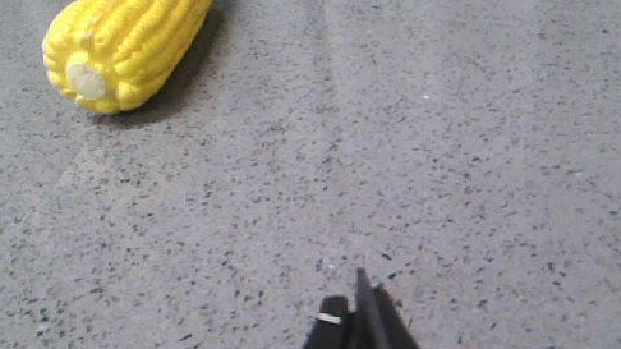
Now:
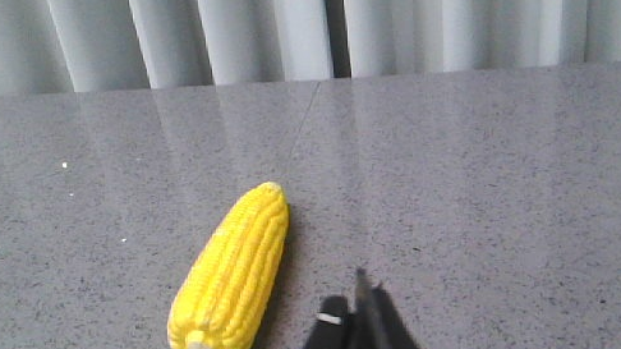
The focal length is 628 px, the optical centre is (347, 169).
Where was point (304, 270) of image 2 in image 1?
[238, 31]
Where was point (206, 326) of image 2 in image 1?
[89, 42]
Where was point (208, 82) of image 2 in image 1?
out of view
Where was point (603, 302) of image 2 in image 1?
[605, 32]
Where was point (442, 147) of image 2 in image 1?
out of view
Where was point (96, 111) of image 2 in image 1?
out of view
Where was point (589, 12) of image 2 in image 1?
out of view
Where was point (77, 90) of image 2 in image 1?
out of view
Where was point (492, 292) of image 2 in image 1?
[467, 34]
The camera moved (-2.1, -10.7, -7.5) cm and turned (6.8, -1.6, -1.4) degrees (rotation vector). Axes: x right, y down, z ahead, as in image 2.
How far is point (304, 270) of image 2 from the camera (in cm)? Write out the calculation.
In image 1: (238, 31)
Lens distortion: small
Without the rotation = (238, 31) rotated by (-6.8, 1.6, 1.4) degrees = (260, 106)
Shift in y = 106 - 270 = -164 px
Pixels from centre = 106 - 169 = -63 px
Depth = (focal length · move down - pixels from centre · move ahead) / shift = (628 · (-10.7) - (-63) · (-7.5)) / (-164) = (-6719.6 - 472.5) / (-164) = -7192.1 / (-164) = 43.9 cm
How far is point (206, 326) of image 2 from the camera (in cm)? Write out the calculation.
In image 1: (89, 42)
Lens distortion: small
Without the rotation = (89, 42) rotated by (-6.8, 1.6, 1.4) degrees = (116, 113)
Shift in y = 113 - 326 = -213 px
Pixels from centre = 113 - 169 = -56 px
Depth = (focal length · move down - pixels from centre · move ahead) / shift = (628 · (-10.7) - (-56) · (-7.5)) / (-213) = (-6719.6 - 420) / (-213) = -7139.6 / (-213) = 33.5 cm
